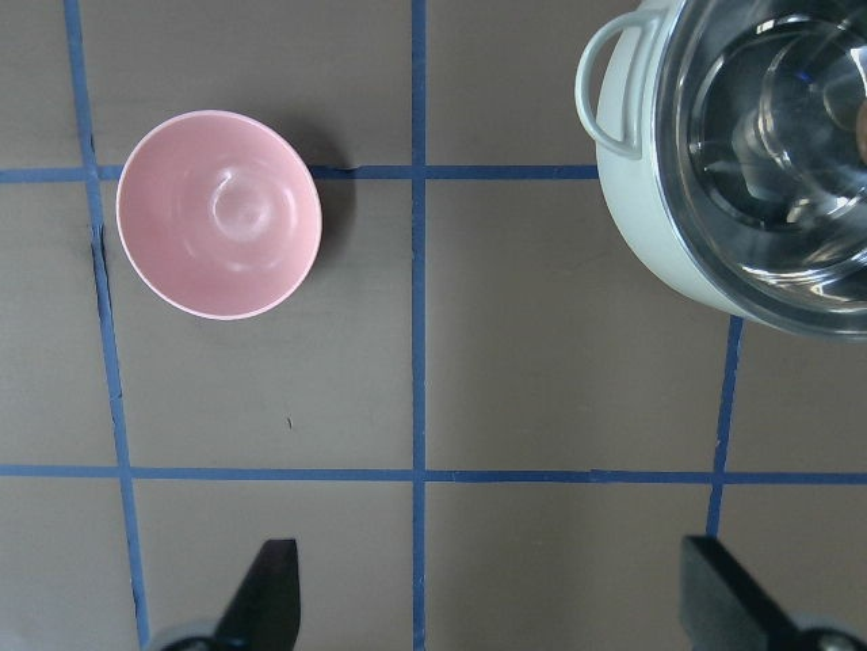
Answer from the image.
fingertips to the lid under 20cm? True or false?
False.
